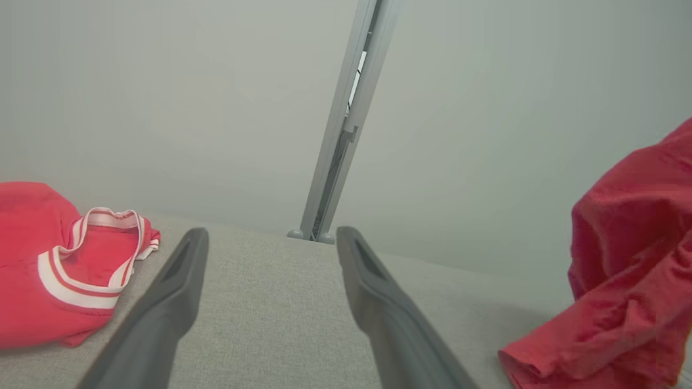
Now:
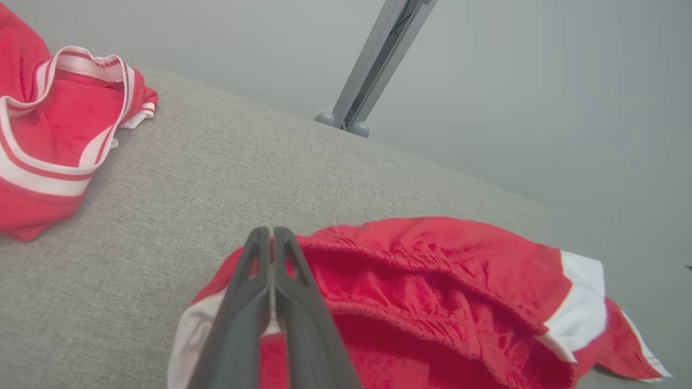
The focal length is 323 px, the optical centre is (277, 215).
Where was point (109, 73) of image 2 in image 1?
[125, 222]
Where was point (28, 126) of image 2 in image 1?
[71, 265]
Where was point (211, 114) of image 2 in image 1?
hidden
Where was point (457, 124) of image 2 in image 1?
[403, 222]
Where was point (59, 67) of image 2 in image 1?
[89, 222]
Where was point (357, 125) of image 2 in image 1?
[323, 235]
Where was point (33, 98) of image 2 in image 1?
[71, 246]
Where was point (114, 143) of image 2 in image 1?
[132, 270]
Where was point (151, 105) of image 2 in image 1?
[156, 241]
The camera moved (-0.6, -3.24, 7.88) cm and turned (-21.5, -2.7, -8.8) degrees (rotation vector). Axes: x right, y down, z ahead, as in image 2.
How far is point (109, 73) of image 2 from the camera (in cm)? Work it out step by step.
Same point in image 1: (125, 222)
Lens distortion: small
With the camera's turn undone = (125, 222) rotated by (21.5, 2.7, 8.8) degrees = (143, 73)
Disparity in x = 143 - 109 = 34 px
Pixels from centre = 143 - 277 = -134 px
Depth = (focal length * move right - pixels from centre * move ahead) / disparity = (323 * (-0.6) - (-134) * 7.88) / 34 = (-193.8 - (-1055.92)) / 34 = 862.12 / 34 = 25.4 cm
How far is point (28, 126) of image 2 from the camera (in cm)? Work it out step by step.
Same point in image 1: (71, 265)
Lens distortion: too large to triangulate
Depth by eye ~ 20.0 cm
